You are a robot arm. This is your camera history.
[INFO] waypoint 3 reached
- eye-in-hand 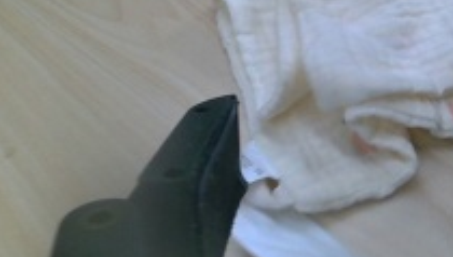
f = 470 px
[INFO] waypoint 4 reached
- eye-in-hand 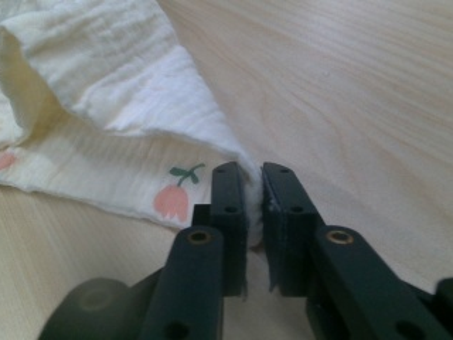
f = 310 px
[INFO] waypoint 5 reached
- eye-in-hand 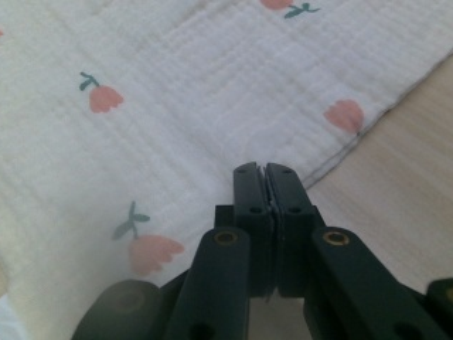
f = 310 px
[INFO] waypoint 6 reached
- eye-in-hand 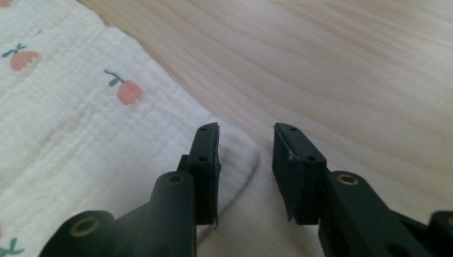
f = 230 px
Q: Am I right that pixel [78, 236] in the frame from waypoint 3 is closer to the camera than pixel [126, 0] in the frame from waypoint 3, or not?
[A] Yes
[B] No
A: [A] Yes
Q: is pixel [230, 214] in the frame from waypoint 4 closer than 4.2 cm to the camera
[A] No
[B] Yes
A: [A] No
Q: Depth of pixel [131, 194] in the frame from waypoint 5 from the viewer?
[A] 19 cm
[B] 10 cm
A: [B] 10 cm
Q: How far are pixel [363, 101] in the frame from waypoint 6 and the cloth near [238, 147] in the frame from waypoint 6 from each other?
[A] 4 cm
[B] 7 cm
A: [B] 7 cm
